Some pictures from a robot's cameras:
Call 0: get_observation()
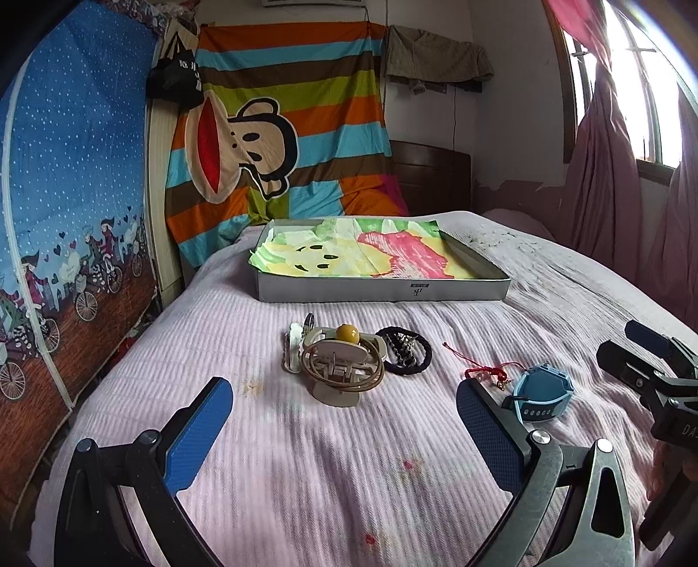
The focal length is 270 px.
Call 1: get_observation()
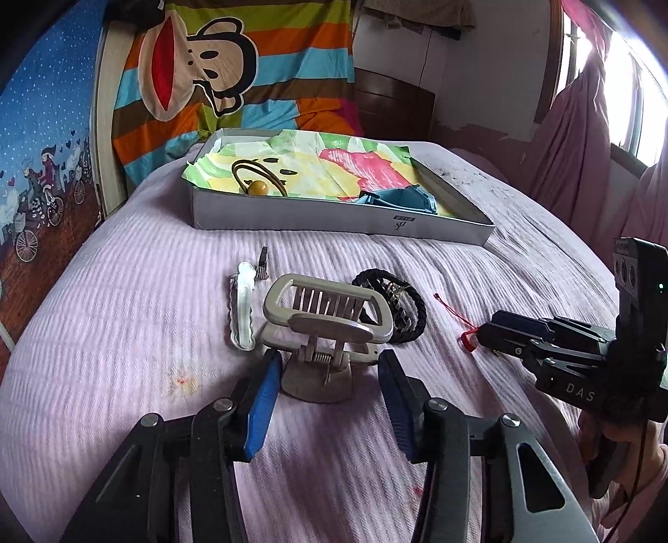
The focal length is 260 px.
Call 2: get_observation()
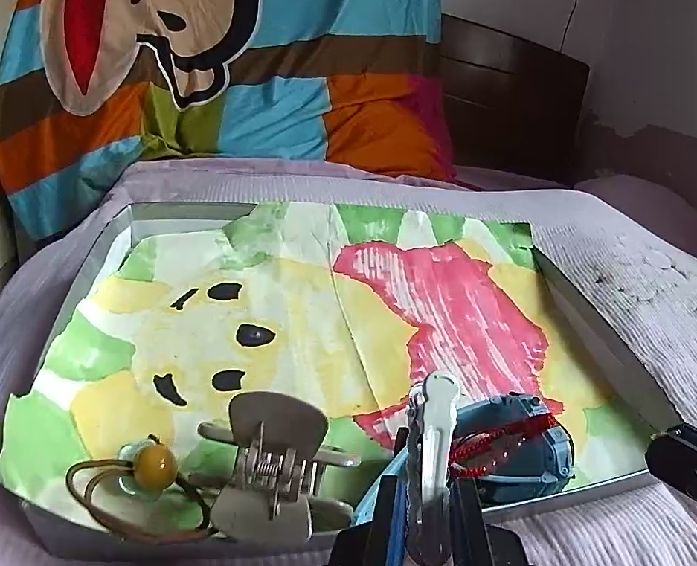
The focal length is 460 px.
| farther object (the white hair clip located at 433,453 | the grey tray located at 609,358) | The grey tray |
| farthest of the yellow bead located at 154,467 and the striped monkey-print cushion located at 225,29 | The striped monkey-print cushion |
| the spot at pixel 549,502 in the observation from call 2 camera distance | 16.6 centimeters |
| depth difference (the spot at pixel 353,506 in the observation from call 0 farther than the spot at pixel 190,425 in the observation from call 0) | 3.9 centimeters |
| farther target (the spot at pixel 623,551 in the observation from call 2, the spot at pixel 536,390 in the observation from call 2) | The spot at pixel 536,390 in the observation from call 2 |
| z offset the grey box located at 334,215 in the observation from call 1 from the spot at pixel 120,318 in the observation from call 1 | 10.7 centimeters |
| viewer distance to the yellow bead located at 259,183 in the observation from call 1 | 19.9 centimeters |
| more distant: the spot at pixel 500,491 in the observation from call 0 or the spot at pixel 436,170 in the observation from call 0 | The spot at pixel 436,170 in the observation from call 0 |
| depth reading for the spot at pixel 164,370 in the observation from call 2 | 22.3 centimeters |
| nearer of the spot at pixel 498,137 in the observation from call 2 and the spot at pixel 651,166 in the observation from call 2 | The spot at pixel 651,166 in the observation from call 2 |
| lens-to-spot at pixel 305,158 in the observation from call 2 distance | 109.4 centimeters |
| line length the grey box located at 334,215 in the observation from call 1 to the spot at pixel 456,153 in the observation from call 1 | 123.1 centimeters |
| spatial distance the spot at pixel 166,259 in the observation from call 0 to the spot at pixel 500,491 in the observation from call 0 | 151.2 centimeters |
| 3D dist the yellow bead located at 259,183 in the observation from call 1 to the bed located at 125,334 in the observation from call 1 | 16.0 centimeters |
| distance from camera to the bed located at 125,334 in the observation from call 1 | 8.9 centimeters |
